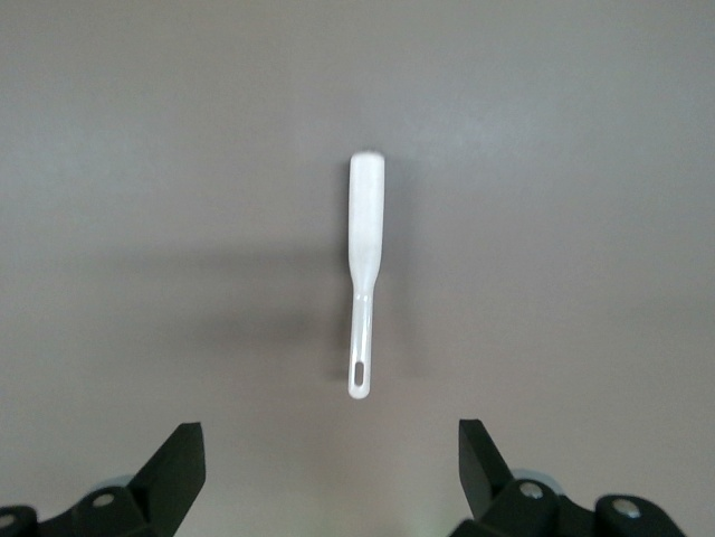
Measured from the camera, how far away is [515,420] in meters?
0.580

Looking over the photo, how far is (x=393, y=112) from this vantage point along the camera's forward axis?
0.509 m

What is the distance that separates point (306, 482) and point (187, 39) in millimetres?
599

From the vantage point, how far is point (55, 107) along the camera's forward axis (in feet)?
1.731

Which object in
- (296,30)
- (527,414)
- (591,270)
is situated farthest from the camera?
(527,414)

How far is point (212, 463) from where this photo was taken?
24.19 inches

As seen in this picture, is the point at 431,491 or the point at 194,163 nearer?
the point at 194,163

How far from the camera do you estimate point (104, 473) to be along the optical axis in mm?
622

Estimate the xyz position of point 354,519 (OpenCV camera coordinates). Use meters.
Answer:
(-0.008, 0.362, 0.624)

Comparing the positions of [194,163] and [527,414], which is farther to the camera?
[527,414]

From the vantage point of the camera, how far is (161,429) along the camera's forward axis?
1.990ft

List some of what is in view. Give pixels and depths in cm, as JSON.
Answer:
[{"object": "brush", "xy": [363, 257], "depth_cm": 50.7}]

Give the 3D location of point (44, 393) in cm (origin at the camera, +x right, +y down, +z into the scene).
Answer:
(-44.7, 17.4, 60.5)

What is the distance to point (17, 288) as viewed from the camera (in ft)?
1.892

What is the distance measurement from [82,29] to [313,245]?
0.372 meters

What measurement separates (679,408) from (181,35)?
78.3cm

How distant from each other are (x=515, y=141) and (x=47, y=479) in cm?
80.1

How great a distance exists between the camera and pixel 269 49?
1.644ft
